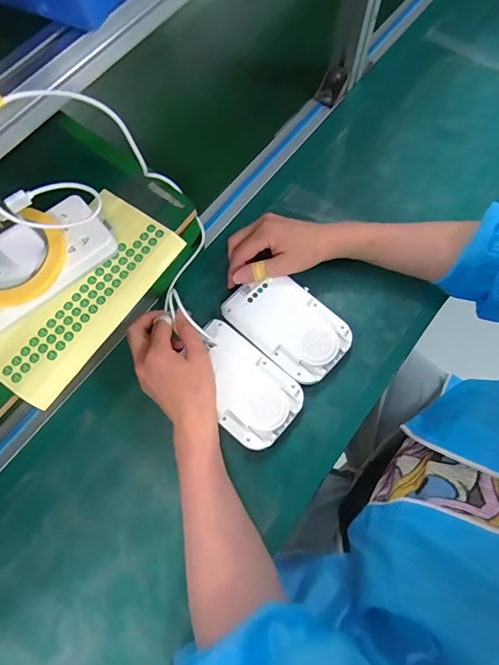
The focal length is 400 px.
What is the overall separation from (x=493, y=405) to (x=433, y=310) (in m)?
0.20

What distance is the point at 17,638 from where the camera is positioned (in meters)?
0.42

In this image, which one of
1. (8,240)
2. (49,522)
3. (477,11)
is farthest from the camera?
(477,11)

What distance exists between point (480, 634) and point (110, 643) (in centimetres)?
36.5

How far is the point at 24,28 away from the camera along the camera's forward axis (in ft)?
1.45

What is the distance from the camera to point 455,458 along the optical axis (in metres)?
0.37

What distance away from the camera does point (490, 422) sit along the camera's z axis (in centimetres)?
34.3

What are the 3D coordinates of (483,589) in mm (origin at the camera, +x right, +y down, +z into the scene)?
(137, 151, 237)

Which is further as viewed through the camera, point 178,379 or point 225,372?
point 225,372

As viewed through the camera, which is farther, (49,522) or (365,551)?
(49,522)

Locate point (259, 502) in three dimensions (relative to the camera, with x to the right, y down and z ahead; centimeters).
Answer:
(1.2, 19.1, 45.3)

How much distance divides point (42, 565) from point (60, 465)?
0.10 meters

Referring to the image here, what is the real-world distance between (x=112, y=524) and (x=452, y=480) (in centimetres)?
35.6

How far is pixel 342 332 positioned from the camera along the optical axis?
490 millimetres

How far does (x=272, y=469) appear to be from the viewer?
459 millimetres

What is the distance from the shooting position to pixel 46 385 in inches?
15.57

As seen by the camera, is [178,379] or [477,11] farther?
[477,11]

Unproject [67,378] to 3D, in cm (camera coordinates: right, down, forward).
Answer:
(-18.1, 4.6, 40.1)

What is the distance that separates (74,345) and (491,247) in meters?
0.46

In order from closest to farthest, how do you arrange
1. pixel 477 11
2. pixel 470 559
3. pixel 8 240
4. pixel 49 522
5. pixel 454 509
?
pixel 470 559
pixel 454 509
pixel 8 240
pixel 49 522
pixel 477 11

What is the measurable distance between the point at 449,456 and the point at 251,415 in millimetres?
202

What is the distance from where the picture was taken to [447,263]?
489 millimetres

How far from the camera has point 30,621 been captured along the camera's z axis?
420 millimetres
